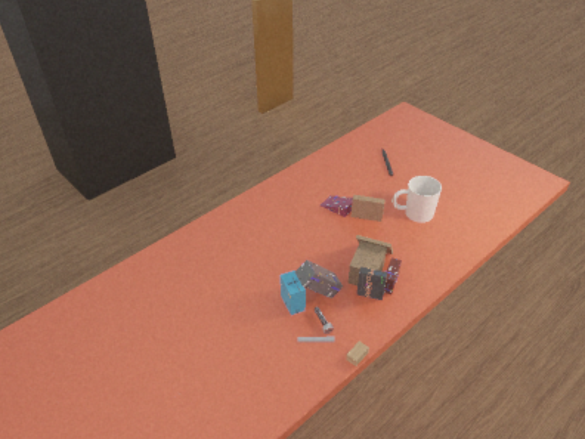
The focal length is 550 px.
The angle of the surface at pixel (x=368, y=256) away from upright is 90 deg.
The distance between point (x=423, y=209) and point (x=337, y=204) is 203 millimeters.
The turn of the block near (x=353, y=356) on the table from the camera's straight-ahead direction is 41 deg.
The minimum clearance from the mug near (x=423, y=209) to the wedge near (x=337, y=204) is 88 millimeters.
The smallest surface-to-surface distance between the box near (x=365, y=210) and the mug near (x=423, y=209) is 23 millimeters.
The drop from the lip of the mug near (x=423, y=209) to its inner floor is 82 millimeters.
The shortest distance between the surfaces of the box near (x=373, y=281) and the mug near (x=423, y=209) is 244 millimeters.
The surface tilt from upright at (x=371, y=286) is 0 deg.
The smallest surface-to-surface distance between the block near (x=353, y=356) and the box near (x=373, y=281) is 124 millimeters.
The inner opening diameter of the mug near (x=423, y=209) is 73 millimeters.
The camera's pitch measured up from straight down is 47 deg.
